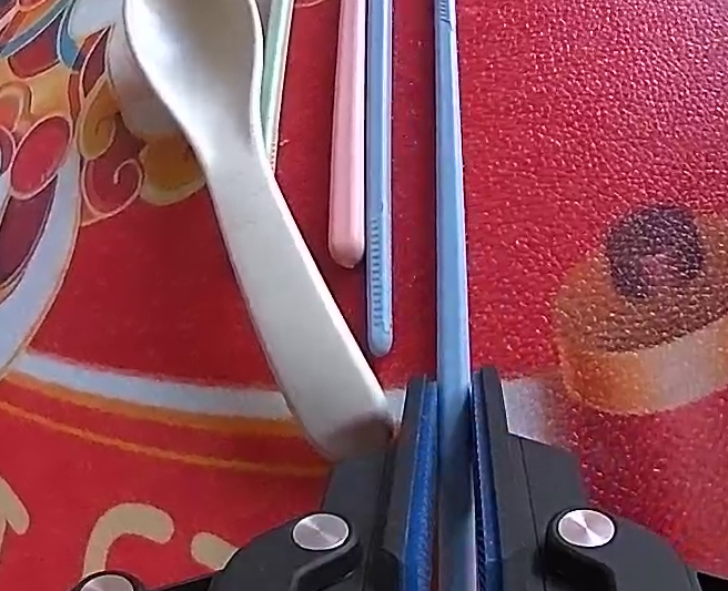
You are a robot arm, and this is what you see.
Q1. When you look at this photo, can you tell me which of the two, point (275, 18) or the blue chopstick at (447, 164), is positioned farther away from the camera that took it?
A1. point (275, 18)

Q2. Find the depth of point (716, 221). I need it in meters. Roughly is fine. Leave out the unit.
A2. 0.13

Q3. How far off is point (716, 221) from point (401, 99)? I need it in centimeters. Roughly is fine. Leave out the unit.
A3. 8

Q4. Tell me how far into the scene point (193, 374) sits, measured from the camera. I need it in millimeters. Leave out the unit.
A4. 150

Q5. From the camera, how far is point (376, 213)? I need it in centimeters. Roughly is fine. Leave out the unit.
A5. 14

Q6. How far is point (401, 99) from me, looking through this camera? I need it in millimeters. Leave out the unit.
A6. 157

